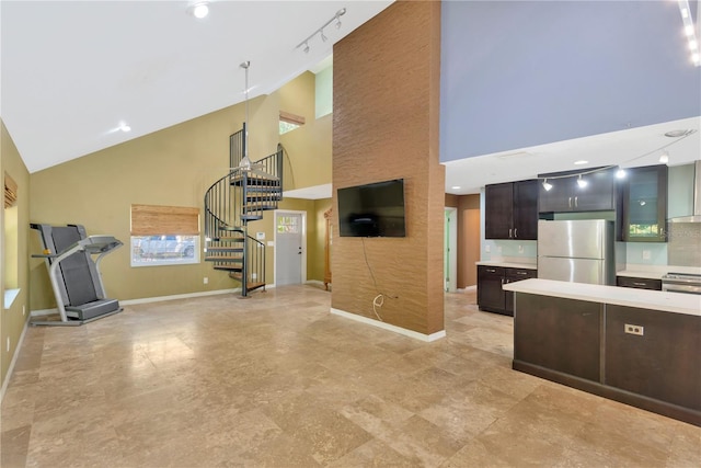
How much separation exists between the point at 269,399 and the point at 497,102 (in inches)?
150

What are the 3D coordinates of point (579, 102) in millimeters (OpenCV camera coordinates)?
(2199, -1260, 3076)

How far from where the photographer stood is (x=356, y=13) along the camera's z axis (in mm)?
4590

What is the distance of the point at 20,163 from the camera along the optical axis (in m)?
4.04

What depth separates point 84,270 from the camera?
17.8 ft

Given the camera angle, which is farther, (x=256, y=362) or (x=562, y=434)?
(x=256, y=362)

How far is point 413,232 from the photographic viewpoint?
4.23 meters

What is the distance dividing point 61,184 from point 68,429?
4887mm

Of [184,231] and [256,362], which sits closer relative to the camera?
[256,362]

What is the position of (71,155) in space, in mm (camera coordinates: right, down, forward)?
(-4342, -1228, 5000)

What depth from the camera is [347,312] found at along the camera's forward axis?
206 inches

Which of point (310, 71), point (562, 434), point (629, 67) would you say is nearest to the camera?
point (562, 434)

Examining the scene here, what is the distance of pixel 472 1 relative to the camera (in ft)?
12.7

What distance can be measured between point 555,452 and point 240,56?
4.61m

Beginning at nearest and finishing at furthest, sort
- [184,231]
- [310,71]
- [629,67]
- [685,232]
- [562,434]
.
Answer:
1. [562,434]
2. [629,67]
3. [685,232]
4. [184,231]
5. [310,71]

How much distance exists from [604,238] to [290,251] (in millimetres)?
6687

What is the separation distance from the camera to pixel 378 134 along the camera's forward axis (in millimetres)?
4664

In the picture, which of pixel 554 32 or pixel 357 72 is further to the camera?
pixel 357 72

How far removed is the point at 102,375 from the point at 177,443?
5.33 feet

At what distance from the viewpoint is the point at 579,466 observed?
191 cm

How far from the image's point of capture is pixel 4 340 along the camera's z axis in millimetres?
2961

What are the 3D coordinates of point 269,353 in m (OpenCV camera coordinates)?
(-0.93, 1.38, 3.71)

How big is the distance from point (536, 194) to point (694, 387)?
3.58m
